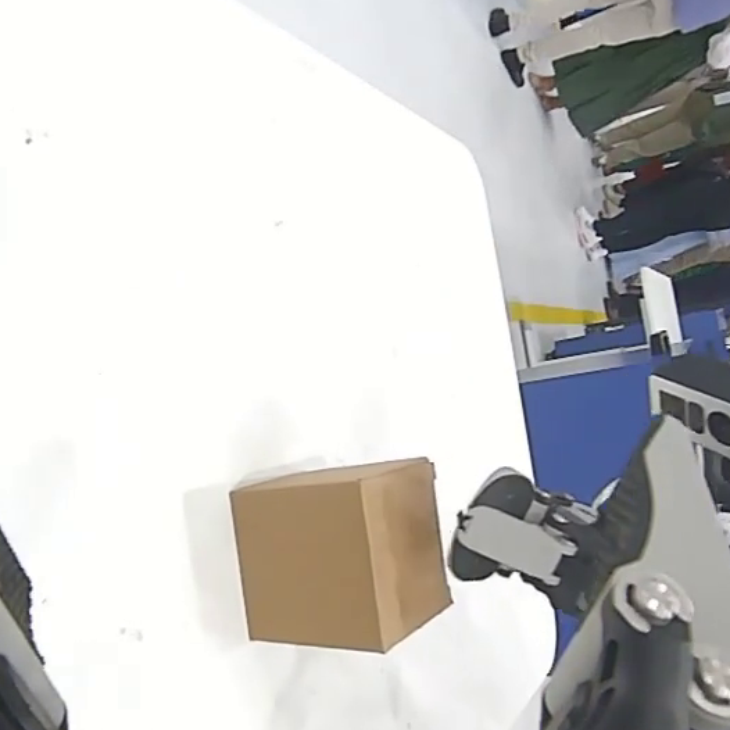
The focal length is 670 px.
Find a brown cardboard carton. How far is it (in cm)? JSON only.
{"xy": [339, 551], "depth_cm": 31.6}
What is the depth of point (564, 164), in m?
4.340
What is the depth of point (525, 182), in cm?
352.9
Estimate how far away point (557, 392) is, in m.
1.301
